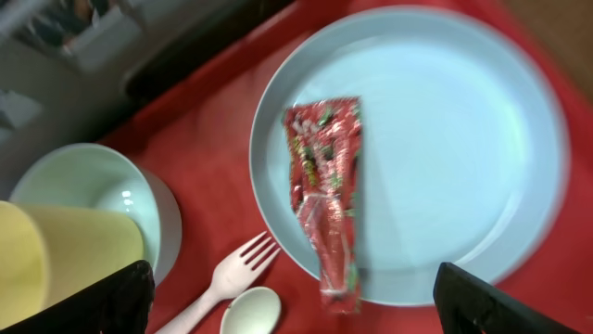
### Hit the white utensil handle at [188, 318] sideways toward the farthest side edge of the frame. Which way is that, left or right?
Right

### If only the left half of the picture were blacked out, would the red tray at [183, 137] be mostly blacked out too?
Yes

